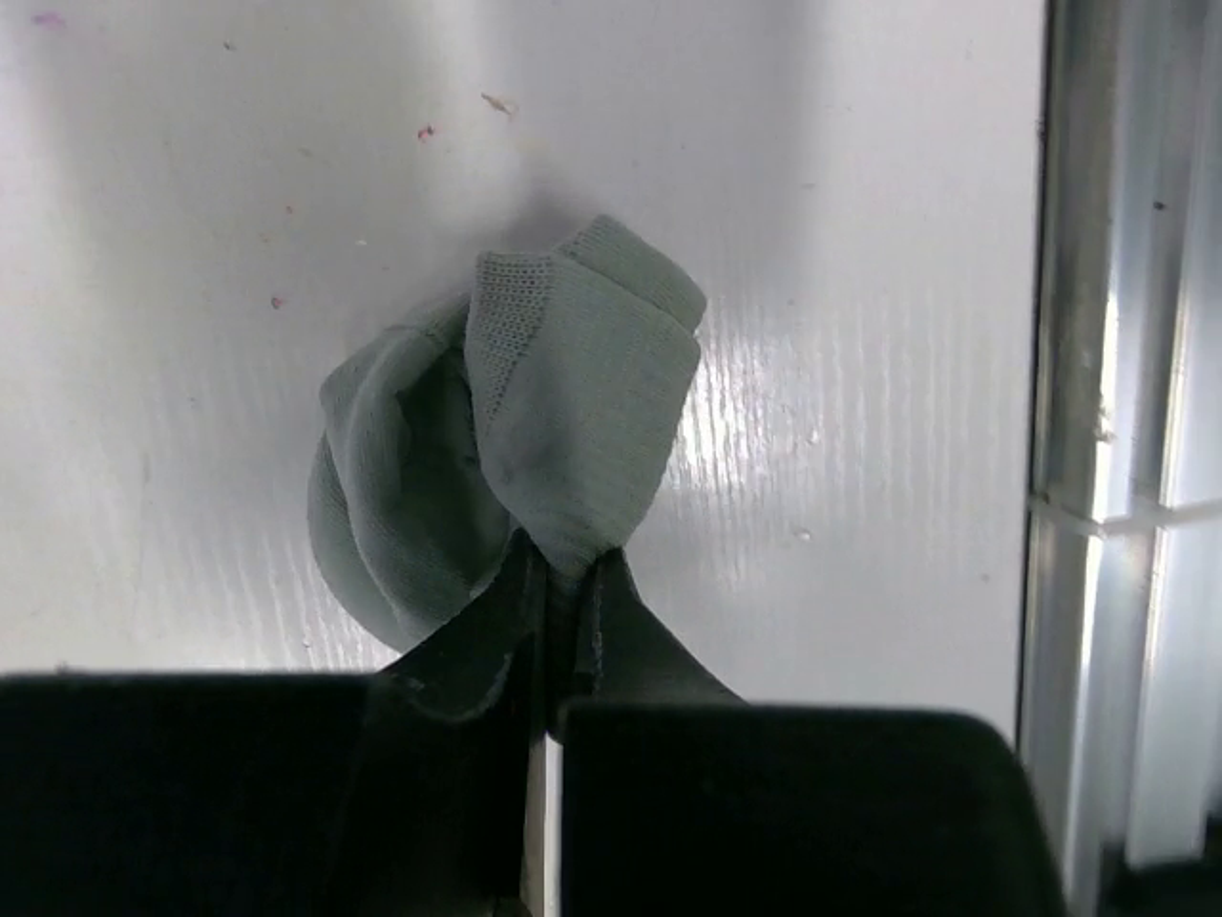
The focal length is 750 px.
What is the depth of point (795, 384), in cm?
15.9
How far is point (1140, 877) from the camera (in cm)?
20.4
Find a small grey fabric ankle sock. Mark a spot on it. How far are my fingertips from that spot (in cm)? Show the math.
Where the fingertips would meet: at (578, 552), depth ~ 14.9 cm
Small grey fabric ankle sock: at (537, 425), depth ~ 11.9 cm
Ahead = object depth - fingertip depth = 11.9 - 14.9 = -3.0 cm
Right of the fingertips ~ -0.5 cm
Down from the fingertips ~ -2.4 cm
Distance = sqrt(ahead**2 + right**2 + down**2) = sqrt((-3.0)**2 + (-0.5)**2 + (-2.4)**2) = 3.9 cm
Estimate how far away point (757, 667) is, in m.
0.176
